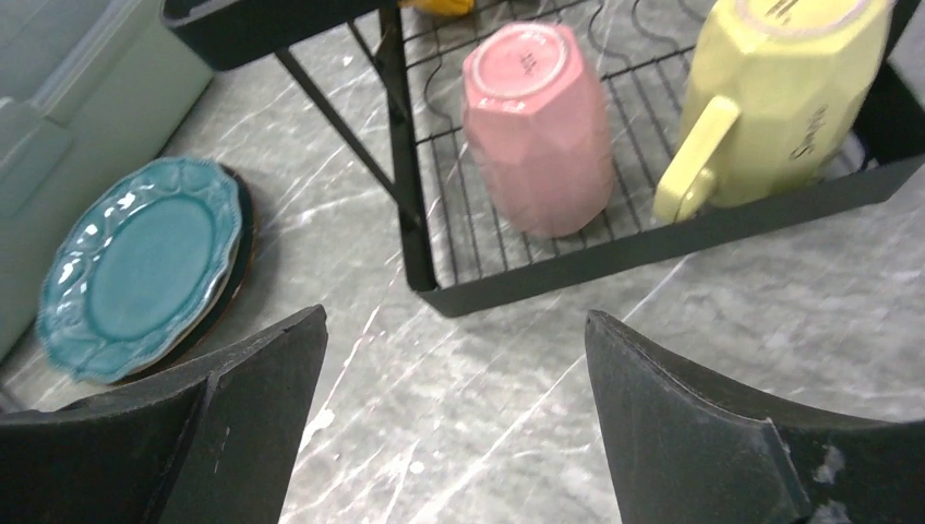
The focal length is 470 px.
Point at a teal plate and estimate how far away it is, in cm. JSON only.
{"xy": [143, 259], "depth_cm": 41.3}
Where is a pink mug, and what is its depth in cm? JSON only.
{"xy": [535, 106], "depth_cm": 22.1}
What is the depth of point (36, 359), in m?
0.449
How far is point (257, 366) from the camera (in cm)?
10.2
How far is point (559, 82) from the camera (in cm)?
22.2
